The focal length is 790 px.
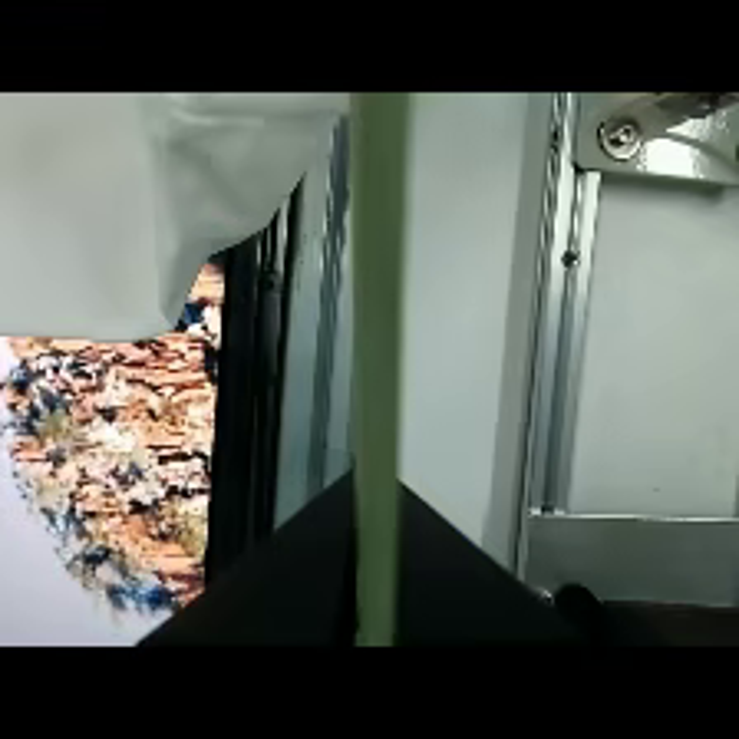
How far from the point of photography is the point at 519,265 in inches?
14.66

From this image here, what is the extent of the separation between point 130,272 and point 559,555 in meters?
0.24

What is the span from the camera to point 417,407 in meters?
0.37

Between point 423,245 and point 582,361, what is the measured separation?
0.10 meters

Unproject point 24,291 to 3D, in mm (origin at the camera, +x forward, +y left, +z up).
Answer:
(342, 138, 39)

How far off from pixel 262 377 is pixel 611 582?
196mm

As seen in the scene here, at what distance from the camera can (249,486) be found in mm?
366

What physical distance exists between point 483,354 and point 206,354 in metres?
0.13

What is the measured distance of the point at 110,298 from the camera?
34.6 centimetres

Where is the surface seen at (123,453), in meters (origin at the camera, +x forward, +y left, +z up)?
(0.355, 0.099, -0.032)

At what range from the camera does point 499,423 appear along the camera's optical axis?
0.38 m

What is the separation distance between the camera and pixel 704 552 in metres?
0.39

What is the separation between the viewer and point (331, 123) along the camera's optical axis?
34.9cm

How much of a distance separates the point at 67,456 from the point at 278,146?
0.539 feet

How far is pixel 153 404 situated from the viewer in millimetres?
354

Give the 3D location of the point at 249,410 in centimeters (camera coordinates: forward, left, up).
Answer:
(36.2, 4.4, -1.3)

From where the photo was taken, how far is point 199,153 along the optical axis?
0.33 m
